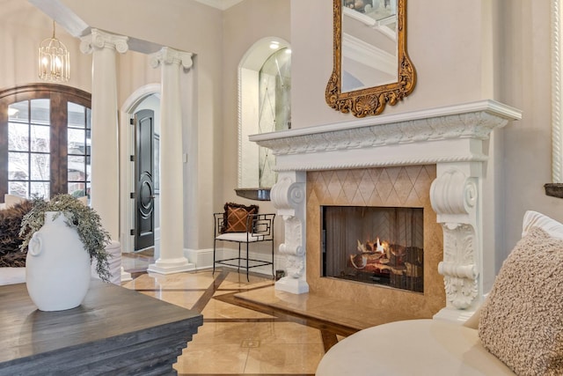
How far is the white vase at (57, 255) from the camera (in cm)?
143.2
